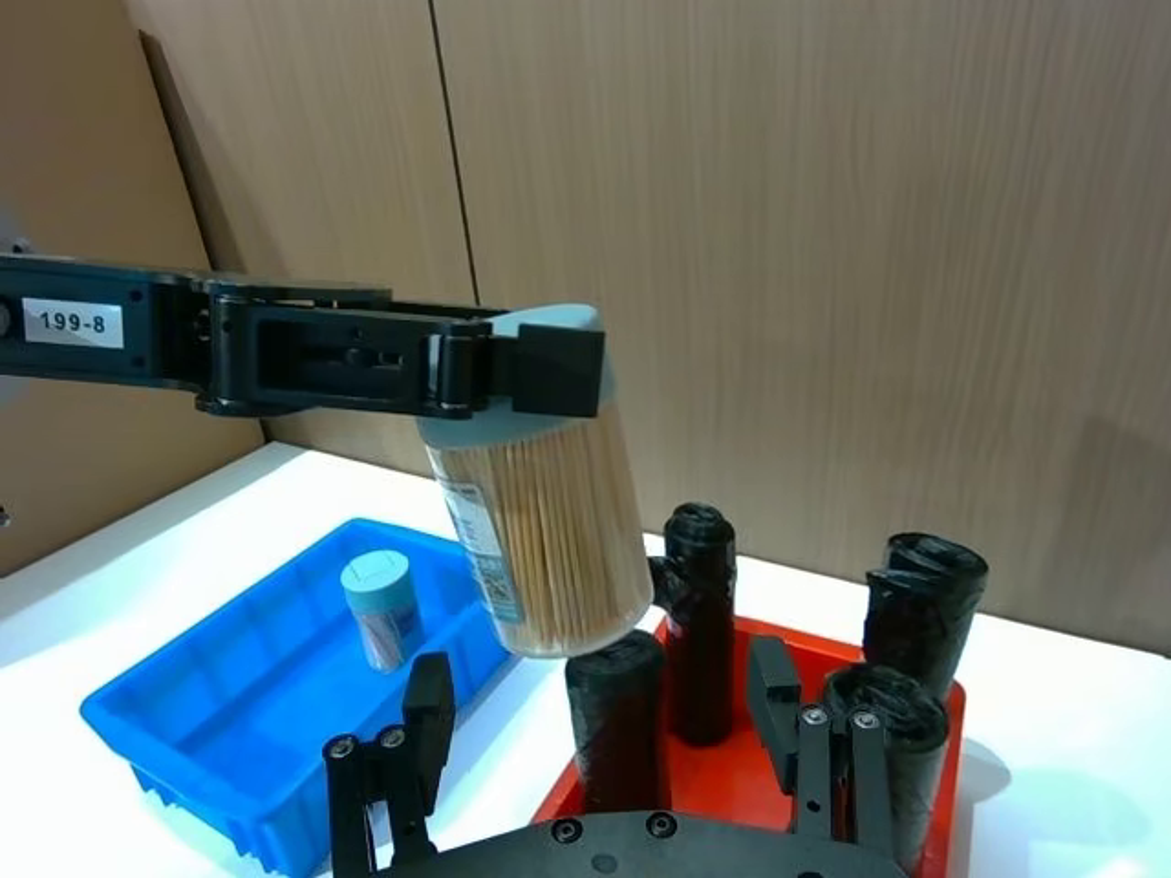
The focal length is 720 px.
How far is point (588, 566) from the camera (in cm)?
17.7
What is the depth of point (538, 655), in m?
0.185
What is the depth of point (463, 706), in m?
0.513
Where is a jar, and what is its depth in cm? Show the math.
Location: (544, 531)
Endpoints: (465, 546), (634, 499)
Apparent span = √((634 - 465)² + (546 - 499)²) = 175 px
Actual span ≈ 4.4 cm
Depth = focal length · actual span / apparent span = 720 · 4.4 / 175 = 18.1 cm
